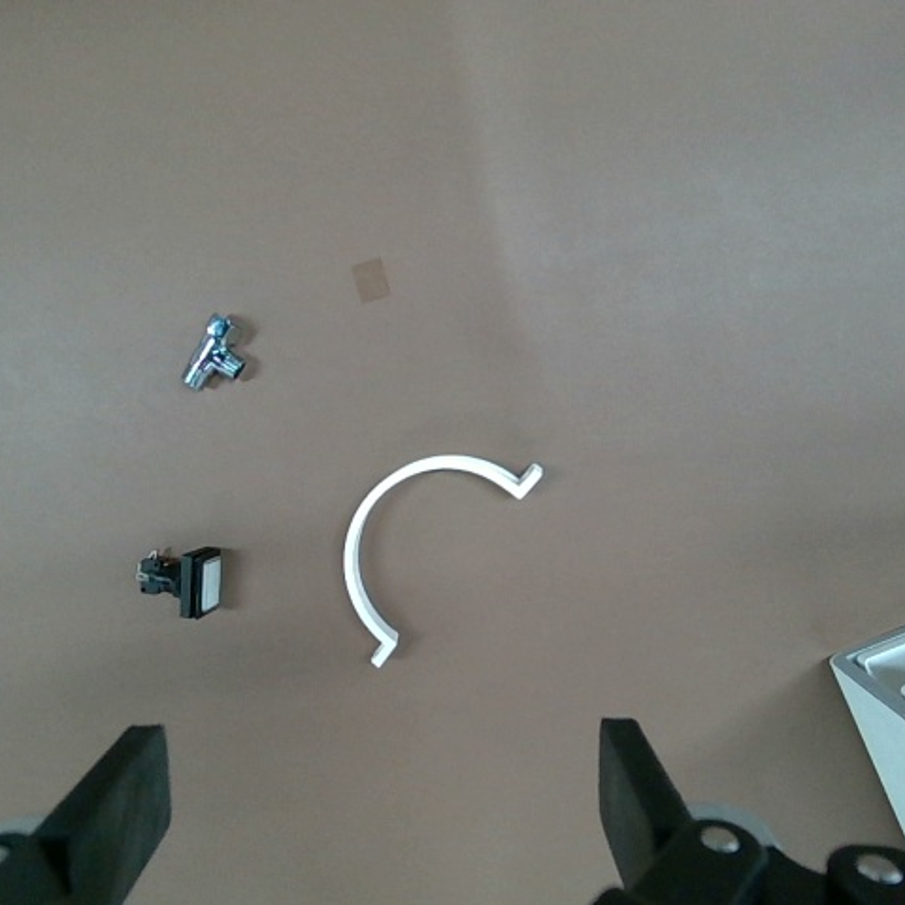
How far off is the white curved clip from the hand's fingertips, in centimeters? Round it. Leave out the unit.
40
